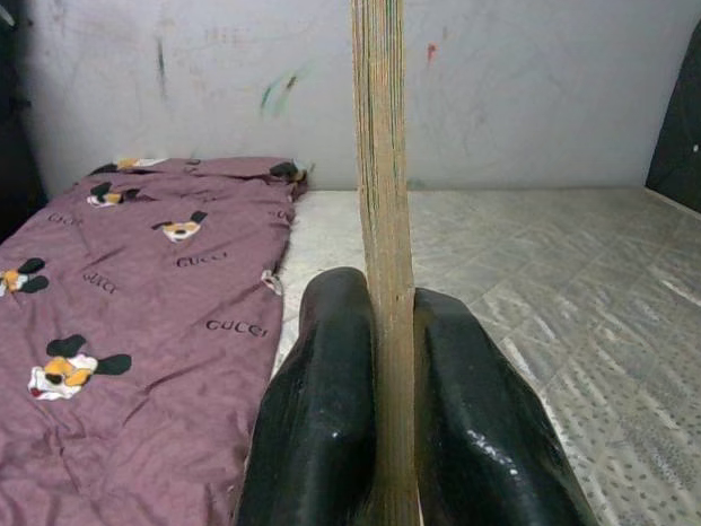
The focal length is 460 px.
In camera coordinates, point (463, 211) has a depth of 124 cm.
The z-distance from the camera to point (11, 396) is 60 cm.
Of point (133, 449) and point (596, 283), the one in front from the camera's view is point (133, 449).
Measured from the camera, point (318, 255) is 100 cm away.
